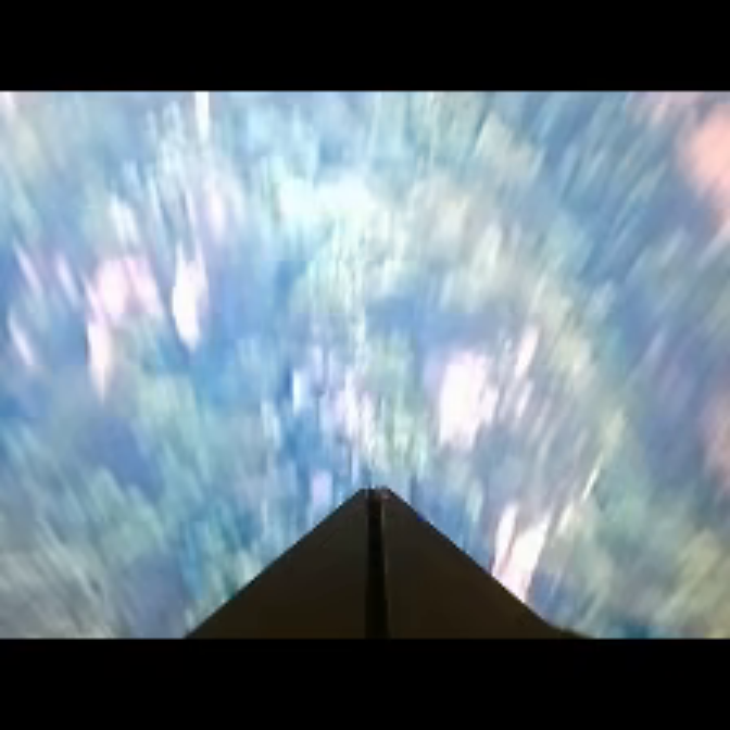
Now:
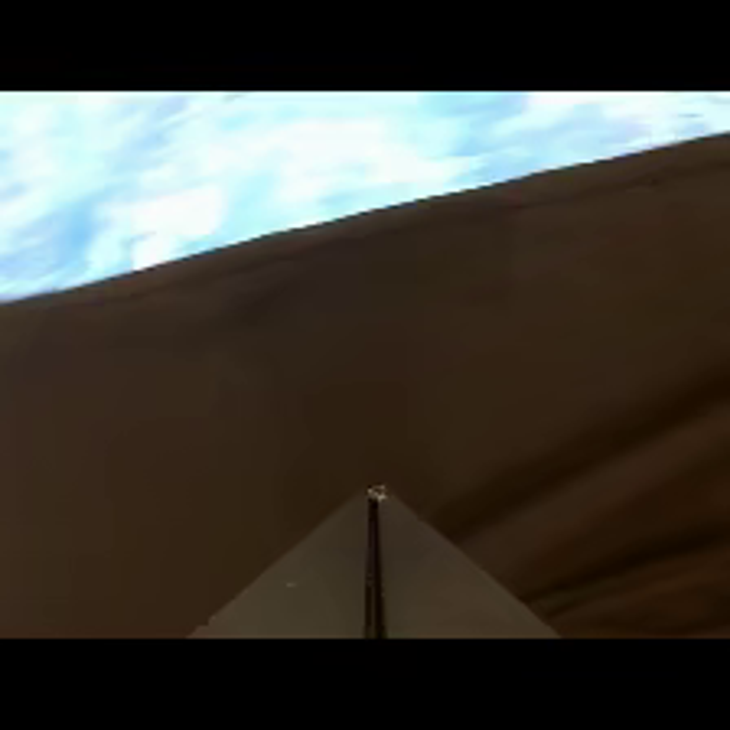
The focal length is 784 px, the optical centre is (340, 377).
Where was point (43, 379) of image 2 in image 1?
out of view
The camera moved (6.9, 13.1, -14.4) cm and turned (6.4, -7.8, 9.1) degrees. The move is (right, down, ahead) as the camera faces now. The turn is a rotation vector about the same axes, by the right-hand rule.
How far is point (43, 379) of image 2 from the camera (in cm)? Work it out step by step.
Same point in image 1: out of view, so can't triangulate
Depth by eye ≈ 37.0 cm
